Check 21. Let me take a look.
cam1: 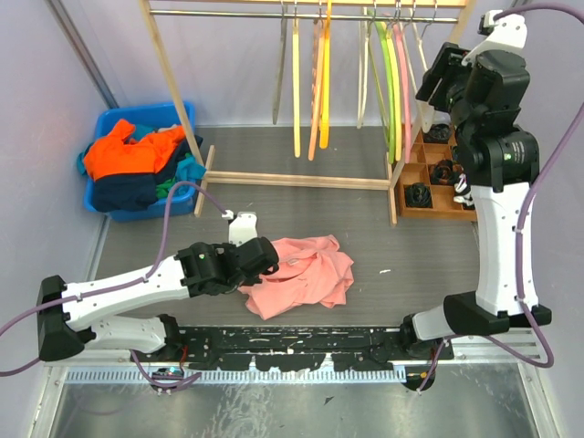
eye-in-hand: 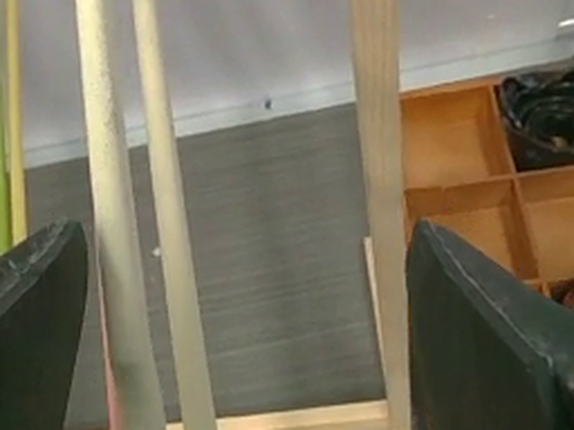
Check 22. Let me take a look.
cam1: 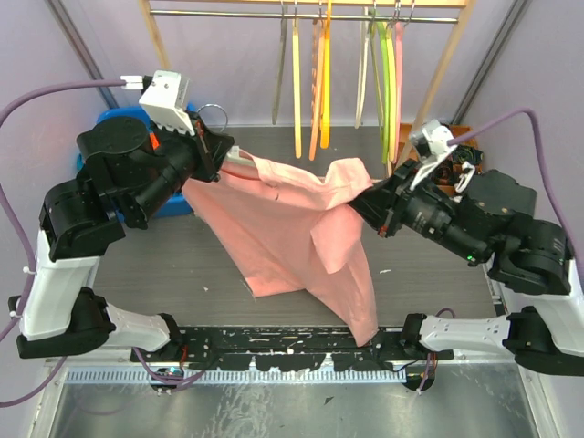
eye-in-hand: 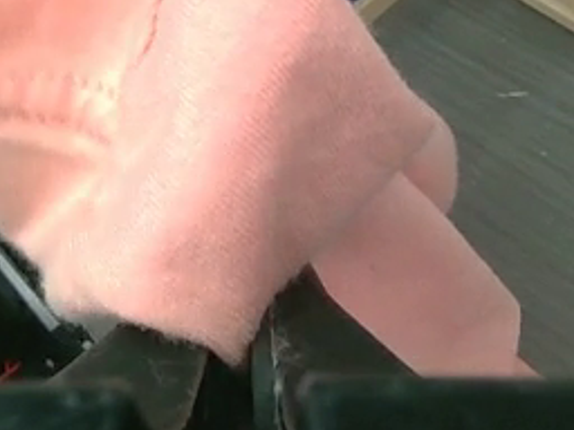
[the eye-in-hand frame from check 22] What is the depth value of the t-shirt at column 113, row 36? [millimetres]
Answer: About 125 millimetres.
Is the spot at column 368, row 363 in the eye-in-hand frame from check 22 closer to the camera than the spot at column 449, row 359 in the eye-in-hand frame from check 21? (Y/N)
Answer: Y.
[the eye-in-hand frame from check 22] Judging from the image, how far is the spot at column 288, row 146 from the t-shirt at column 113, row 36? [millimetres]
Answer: About 35 millimetres.
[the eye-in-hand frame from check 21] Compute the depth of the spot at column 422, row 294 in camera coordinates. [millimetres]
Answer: About 136 millimetres.
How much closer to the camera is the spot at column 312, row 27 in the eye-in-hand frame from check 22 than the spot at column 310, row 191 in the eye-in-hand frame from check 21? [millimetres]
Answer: 622 millimetres.
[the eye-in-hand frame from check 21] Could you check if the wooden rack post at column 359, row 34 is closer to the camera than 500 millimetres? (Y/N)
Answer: Y.
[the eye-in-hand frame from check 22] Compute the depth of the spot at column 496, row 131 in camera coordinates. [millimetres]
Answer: About 699 millimetres.
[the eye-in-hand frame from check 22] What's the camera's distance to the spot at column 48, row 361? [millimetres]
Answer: About 712 millimetres.
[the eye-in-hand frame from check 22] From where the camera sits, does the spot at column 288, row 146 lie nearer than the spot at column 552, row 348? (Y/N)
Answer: Y.
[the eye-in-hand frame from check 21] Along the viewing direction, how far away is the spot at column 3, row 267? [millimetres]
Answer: About 119 millimetres.
